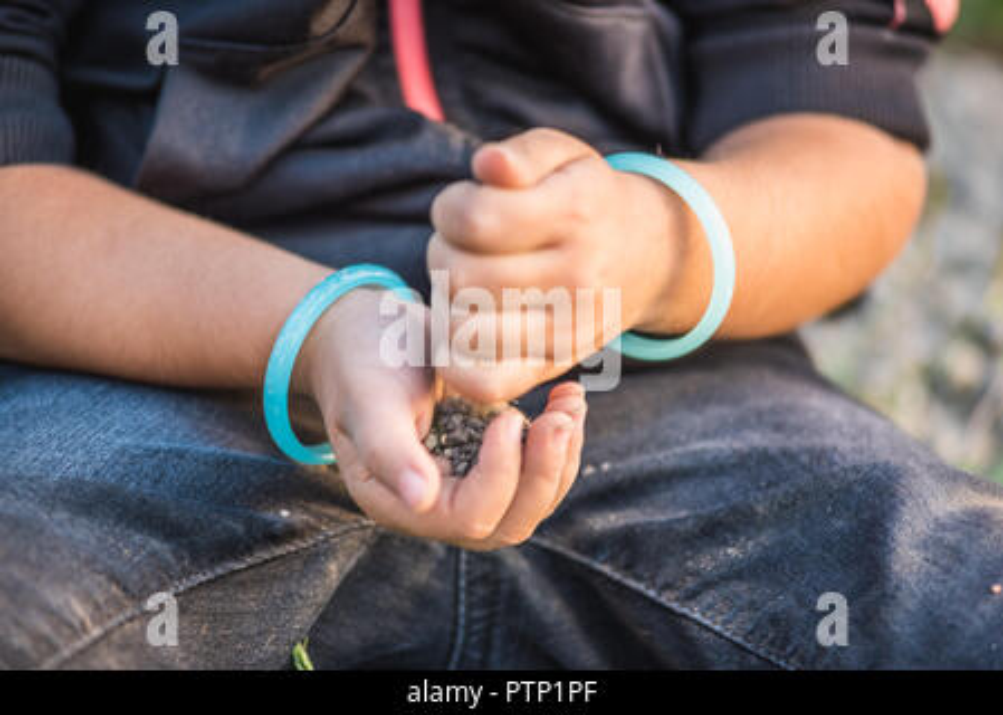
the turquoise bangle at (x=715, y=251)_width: 5.6 cm
